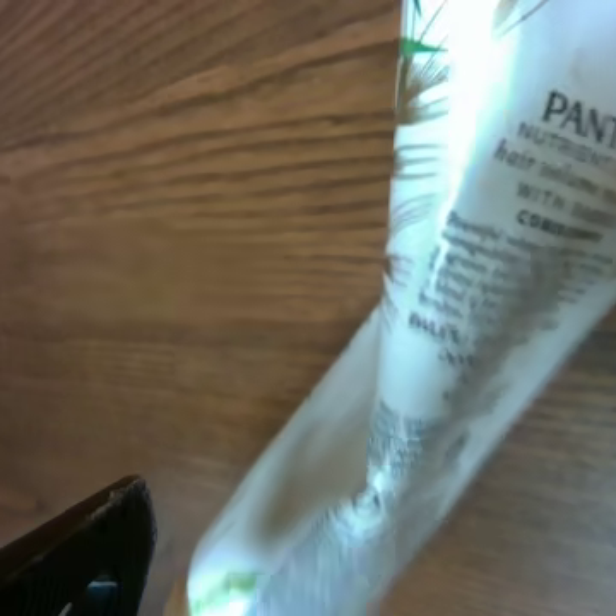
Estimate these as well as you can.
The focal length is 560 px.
<question>To get my fingers lined up with the white tube, which way and how far do I move sideways? Roughly is fine. Write numbers in words.</question>
<answer>right by three centimetres</answer>
<question>How far above or below the gripper's pointing line does the white tube sit in the in-hand camera? Roughly is fine. Write numbers in words.</question>
<answer>up by six centimetres</answer>
